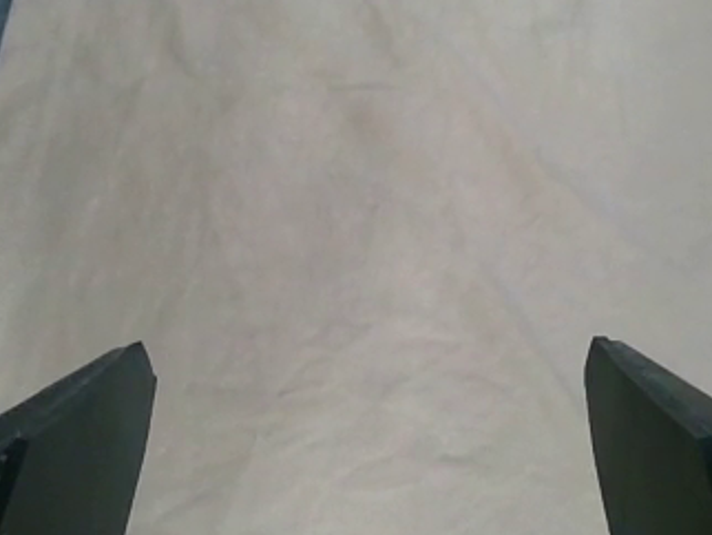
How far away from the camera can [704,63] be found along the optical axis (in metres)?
0.416

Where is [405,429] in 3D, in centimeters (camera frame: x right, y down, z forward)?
(2.0, 6.5, 34.7)

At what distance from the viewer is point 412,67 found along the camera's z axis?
344mm

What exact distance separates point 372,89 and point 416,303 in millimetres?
87

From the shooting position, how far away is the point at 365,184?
13.26 inches

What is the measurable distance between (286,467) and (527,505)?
0.378 feet

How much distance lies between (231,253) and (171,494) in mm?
87

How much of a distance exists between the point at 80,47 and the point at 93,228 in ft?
0.198

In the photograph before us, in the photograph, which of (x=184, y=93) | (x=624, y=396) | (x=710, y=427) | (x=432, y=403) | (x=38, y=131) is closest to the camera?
(x=710, y=427)

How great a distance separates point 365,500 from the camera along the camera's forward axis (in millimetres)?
340

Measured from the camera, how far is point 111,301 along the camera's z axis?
29.5 centimetres

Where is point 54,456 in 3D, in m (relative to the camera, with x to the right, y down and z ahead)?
(-0.036, 0.023, 0.106)

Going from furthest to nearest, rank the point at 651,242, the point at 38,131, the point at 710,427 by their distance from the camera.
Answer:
the point at 651,242
the point at 38,131
the point at 710,427

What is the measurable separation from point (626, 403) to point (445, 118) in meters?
0.242

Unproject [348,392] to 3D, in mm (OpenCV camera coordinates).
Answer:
(-3, 48, 335)

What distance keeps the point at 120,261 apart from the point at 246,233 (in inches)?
1.81

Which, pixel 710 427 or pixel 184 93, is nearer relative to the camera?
pixel 710 427

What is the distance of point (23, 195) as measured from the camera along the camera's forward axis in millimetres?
282

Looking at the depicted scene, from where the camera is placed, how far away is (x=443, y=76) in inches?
13.81

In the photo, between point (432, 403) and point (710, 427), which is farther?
point (432, 403)

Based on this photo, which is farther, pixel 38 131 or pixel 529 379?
pixel 529 379

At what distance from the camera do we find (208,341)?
1.020ft

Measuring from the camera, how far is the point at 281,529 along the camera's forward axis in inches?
12.80
